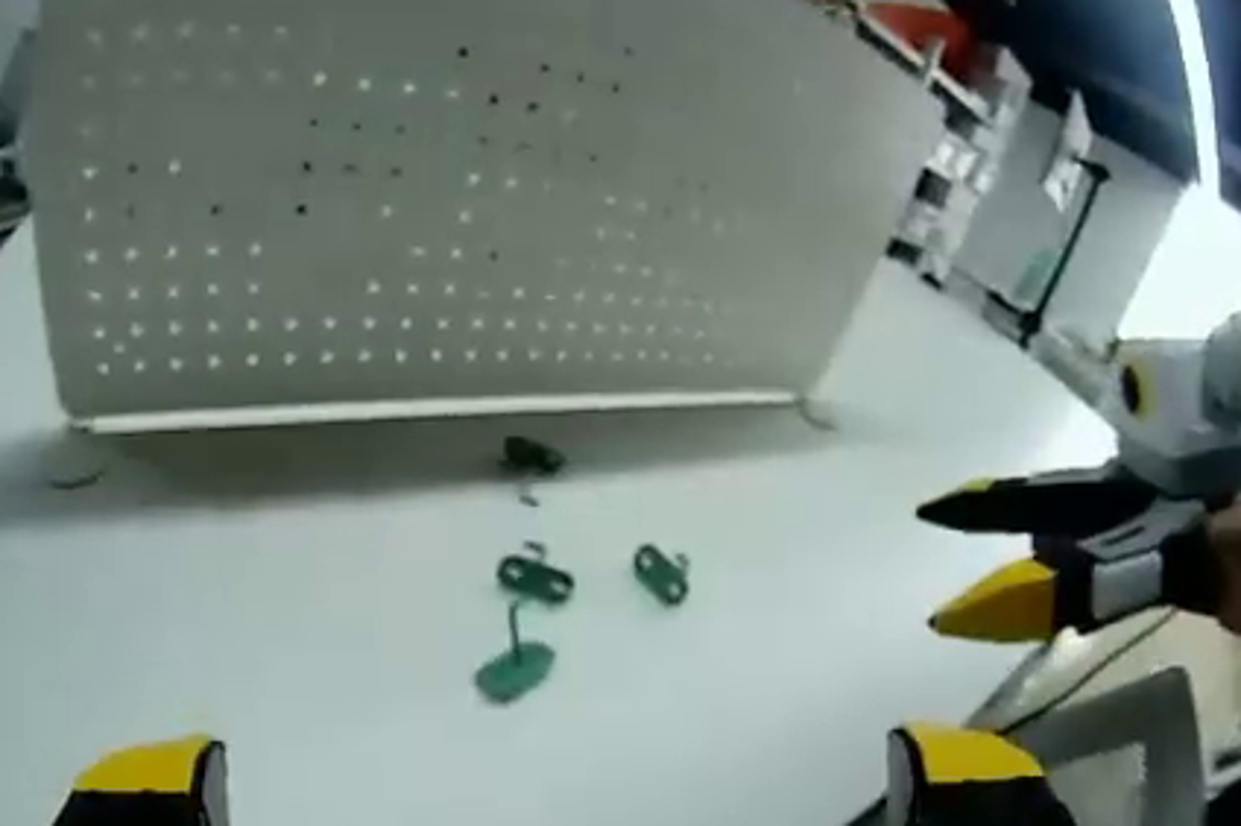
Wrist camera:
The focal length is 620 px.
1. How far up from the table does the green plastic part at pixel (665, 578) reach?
I'd say 1.9cm.
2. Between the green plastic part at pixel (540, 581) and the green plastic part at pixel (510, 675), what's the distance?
They're about 6.1cm apart.
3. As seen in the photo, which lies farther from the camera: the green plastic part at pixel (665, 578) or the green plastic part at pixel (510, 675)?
My answer is the green plastic part at pixel (665, 578).
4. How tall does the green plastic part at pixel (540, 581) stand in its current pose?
It stands 1.7cm high.
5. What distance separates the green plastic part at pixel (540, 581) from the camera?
It's about 34.6cm away.
